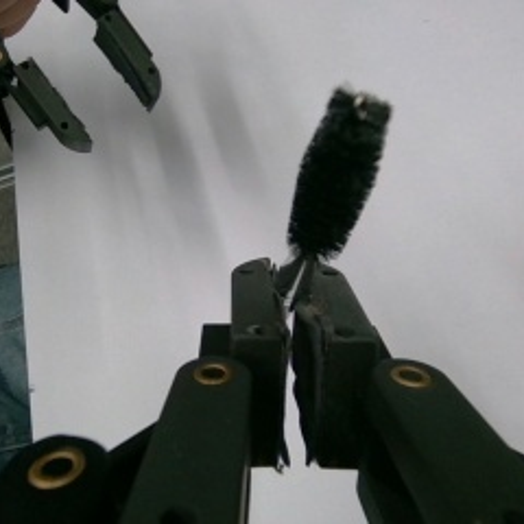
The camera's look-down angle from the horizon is 59°.
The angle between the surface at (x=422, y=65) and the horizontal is 0°.
